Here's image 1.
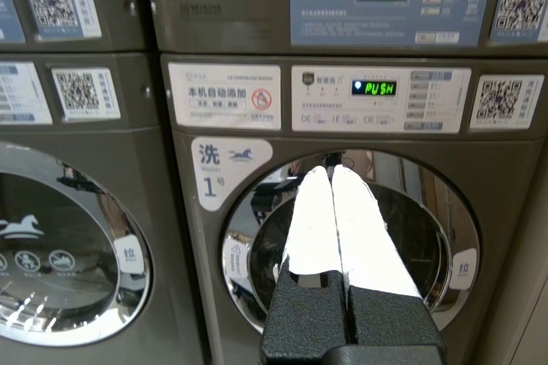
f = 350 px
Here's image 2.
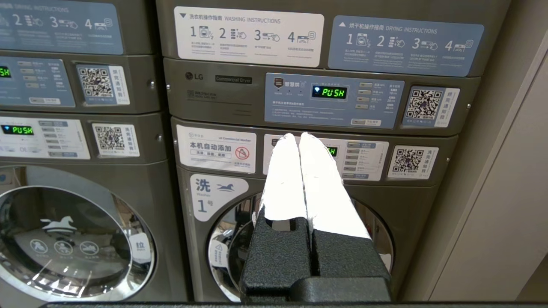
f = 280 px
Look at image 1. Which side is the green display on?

Right.

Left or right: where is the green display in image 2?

Left.

